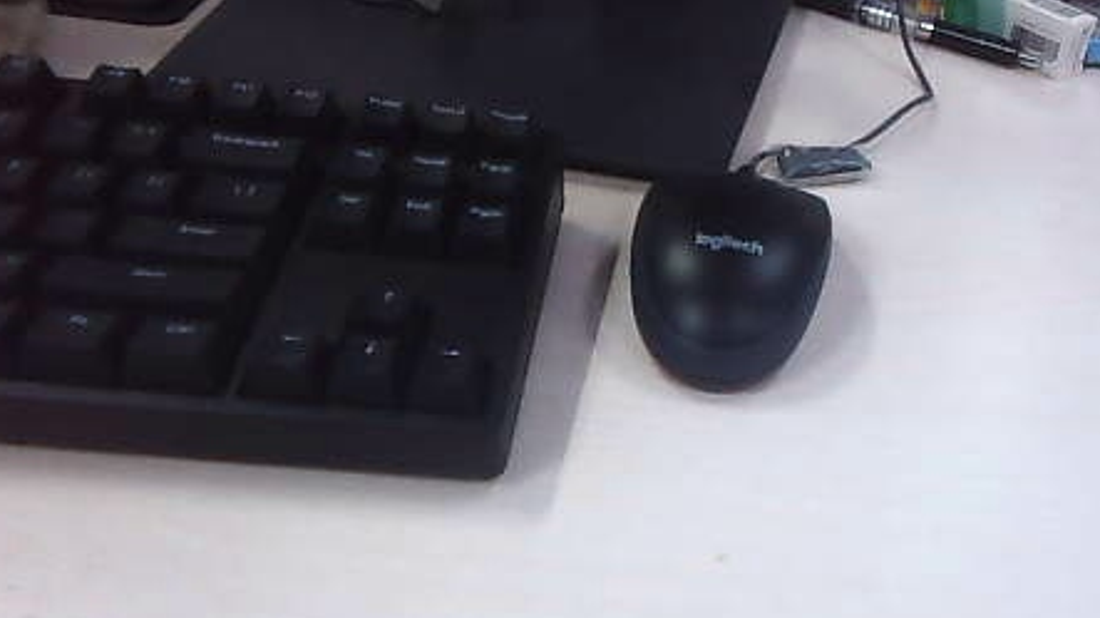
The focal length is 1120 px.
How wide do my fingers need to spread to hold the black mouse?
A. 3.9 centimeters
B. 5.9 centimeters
B. 5.9 centimeters
